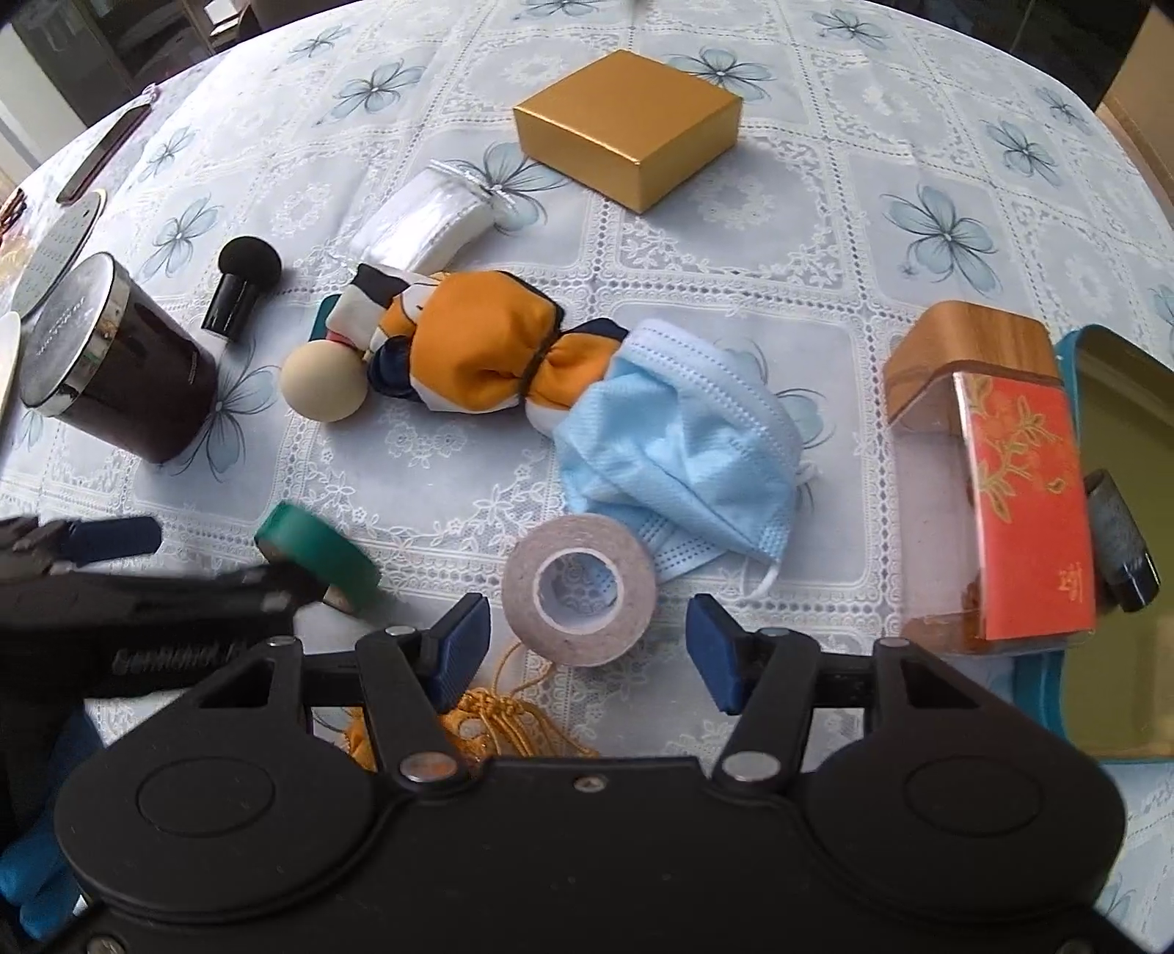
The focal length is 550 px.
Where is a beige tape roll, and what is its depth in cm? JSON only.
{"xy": [580, 588], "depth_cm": 17.8}
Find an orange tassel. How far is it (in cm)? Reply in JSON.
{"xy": [507, 723], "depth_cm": 16.7}
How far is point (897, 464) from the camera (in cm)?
20.6
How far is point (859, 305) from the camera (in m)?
0.231
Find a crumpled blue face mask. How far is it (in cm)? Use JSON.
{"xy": [683, 441], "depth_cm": 17.9}
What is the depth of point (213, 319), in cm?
23.3
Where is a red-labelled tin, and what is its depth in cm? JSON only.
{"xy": [1021, 500], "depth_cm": 13.5}
